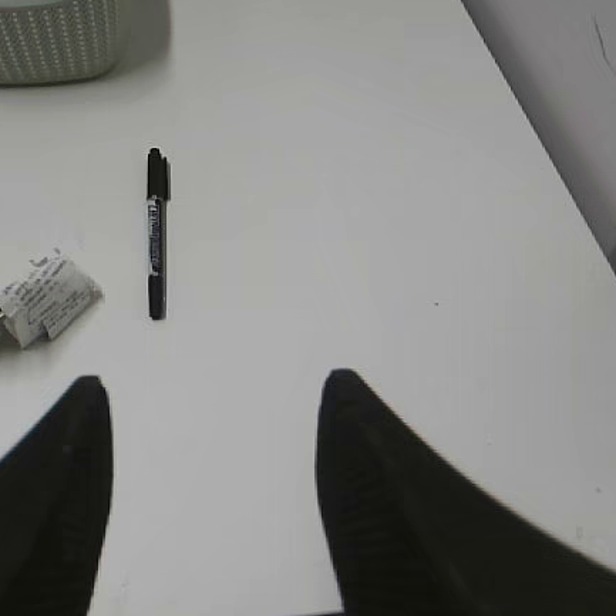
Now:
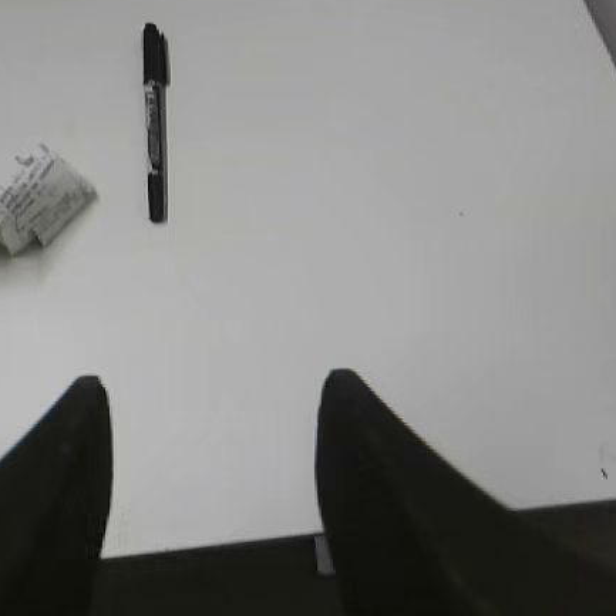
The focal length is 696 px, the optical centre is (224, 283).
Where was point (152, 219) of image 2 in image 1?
[152, 317]
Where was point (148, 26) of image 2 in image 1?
[153, 150]
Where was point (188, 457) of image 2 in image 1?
[183, 538]
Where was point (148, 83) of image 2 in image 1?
[151, 198]
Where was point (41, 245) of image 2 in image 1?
[49, 339]
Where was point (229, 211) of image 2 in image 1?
[223, 308]
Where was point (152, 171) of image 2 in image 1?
[153, 273]
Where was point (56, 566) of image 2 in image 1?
on the gripper
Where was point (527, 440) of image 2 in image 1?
hidden
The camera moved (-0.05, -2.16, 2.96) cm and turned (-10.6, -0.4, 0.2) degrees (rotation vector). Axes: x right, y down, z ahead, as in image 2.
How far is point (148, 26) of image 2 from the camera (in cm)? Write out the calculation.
In image 1: (153, 150)
Lens distortion: small
Corrected for the turn = (153, 150) rotated by (10.6, 0.4, -0.2) degrees = (153, 10)
Disparity in y = 10 − 26 = -16 px
Pixels from centre = 10 − 283 = -273 px
Depth = (focal length × move down − pixels from centre × move ahead) ÷ disparity = (696 × (-2.16) − (-273) × 2.96) ÷ (-16) = (-1503.36 − (-808.08)) ÷ (-16) = -695.28 ÷ (-16) = 43.5 cm
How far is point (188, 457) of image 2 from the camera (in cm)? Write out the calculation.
In image 1: (183, 538)
Lens distortion: small
Corrected for the turn = (183, 538) rotated by (10.6, 0.4, -0.2) degrees = (190, 400)
Disparity in y = 400 − 457 = -57 px
Pixels from centre = 400 − 283 = 117 px
Depth = (focal length × move down − pixels from centre × move ahead) ÷ disparity = (696 × (-2.16) − 117 × 2.96) ÷ (-57) = (-1503.36 − 346.32) ÷ (-57) = -1849.68 ÷ (-57) = 32.5 cm
